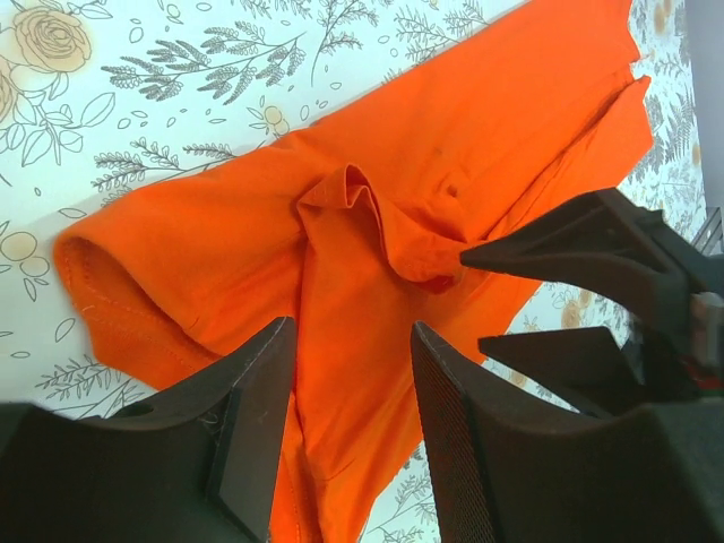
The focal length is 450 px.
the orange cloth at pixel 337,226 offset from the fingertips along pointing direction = 106 mm.
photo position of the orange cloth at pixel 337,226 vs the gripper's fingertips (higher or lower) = Higher.
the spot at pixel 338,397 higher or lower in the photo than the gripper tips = Lower.
